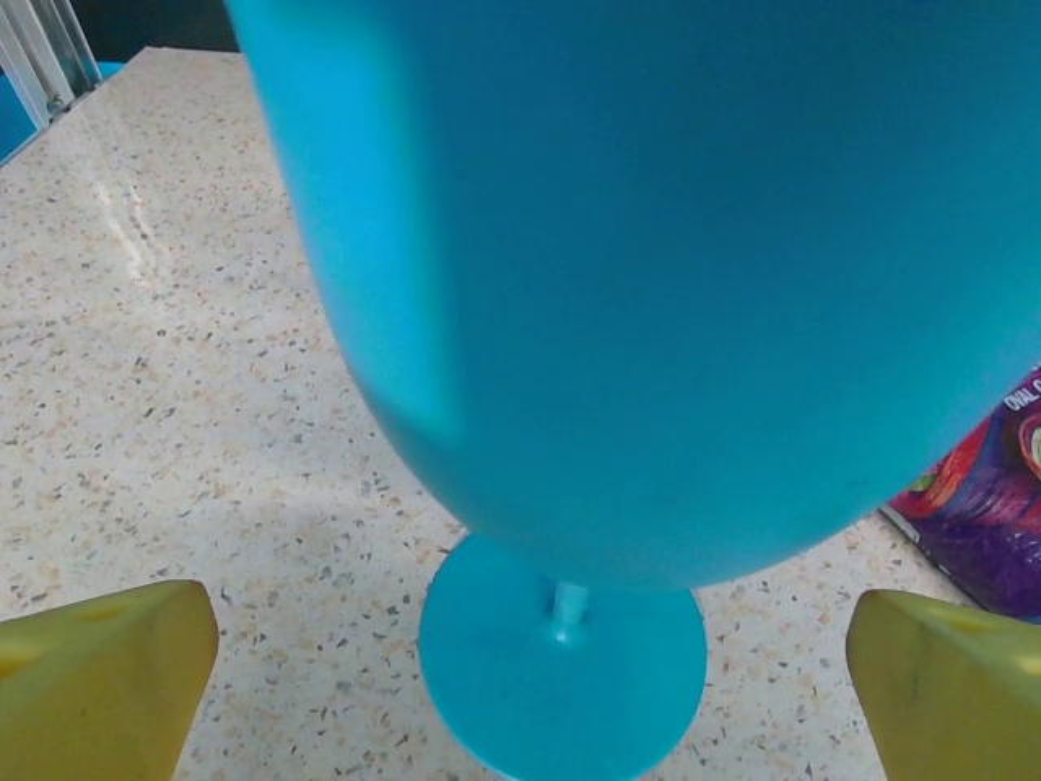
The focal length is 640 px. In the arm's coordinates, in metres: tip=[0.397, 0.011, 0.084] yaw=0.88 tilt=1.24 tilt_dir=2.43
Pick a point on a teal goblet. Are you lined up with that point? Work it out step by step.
Teal goblet: at (651, 293)
Going straight down, the gripper lands at: (529, 622)
Gap right in the image ≈ 0.004 m
Gap up in the image ≈ -0.007 m (as if seen from straight overhead; perspective puts the point's pixel above the landing spot)
Image right, in the arm's axes = (cos(yaw), sin(yaw)) = (cos(0.88), sin(0.88)) = (0.637, 0.771)
Image up, in the arm's axes = (-sin(yaw), cos(yaw)) = (-0.771, 0.637)
Move = gap right × image right + gap up × image up = 0.004 × (0.637, 0.771) + (-0.007) × (-0.771, 0.637) = (0.008, -0.001) m
Goal = tip + move = (0.397, 0.011) + (0.008, -0.001) = (0.405, 0.010) m
Length of the move = √(0.008² + (-0.001)²) = 0.008 m
Lined up (within 0.02 m)? 0.008 < 0.02, so yes
